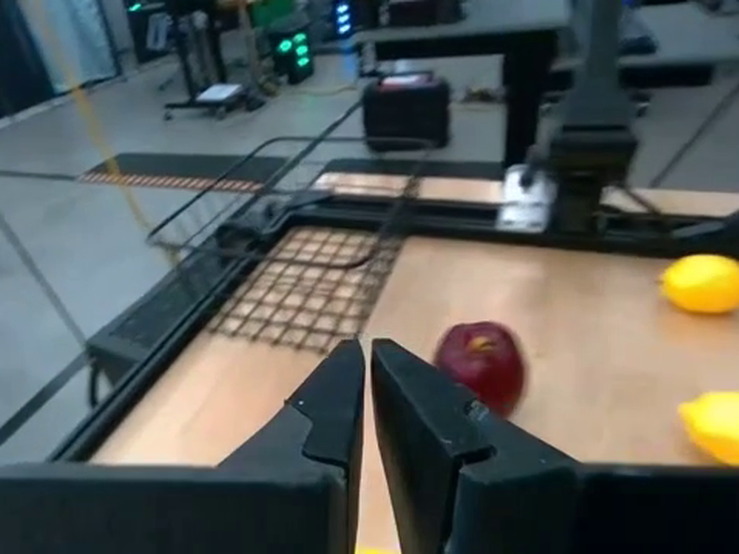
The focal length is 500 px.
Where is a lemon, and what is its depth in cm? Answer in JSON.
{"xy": [708, 284], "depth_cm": 45.0}
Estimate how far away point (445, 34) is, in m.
1.09
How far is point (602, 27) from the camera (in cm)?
50.6
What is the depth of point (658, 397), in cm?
39.8
